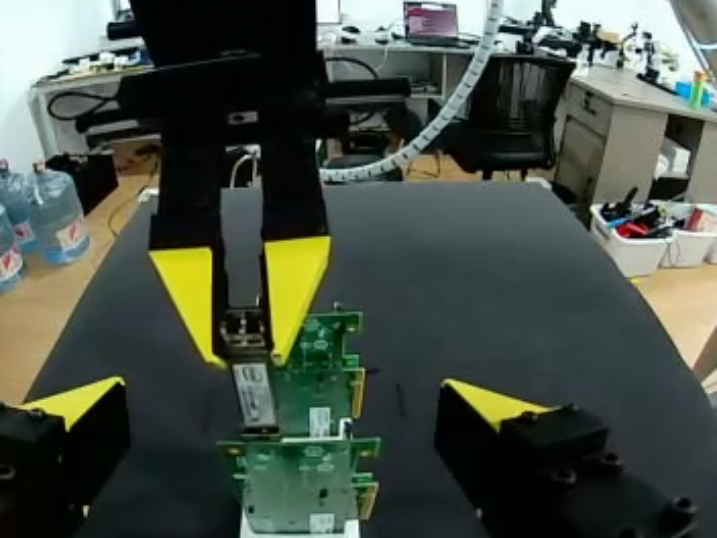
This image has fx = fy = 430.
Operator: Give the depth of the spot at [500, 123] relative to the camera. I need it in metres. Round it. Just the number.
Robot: 1.76
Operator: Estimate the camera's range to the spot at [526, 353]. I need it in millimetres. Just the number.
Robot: 403
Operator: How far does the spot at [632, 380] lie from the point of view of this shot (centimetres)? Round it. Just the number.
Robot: 37
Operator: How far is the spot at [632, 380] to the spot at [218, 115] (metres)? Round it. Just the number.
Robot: 0.44
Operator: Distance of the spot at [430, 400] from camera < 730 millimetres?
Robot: Yep
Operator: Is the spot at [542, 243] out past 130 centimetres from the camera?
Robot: Nope
